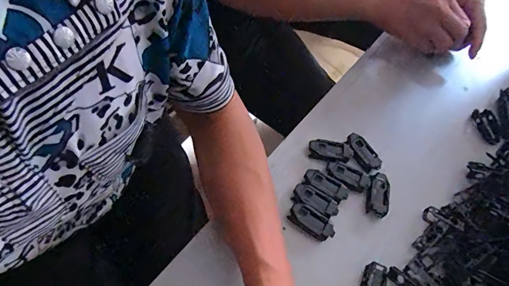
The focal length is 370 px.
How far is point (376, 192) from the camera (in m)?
0.400
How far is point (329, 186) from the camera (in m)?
0.396
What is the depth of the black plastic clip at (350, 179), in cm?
40.7
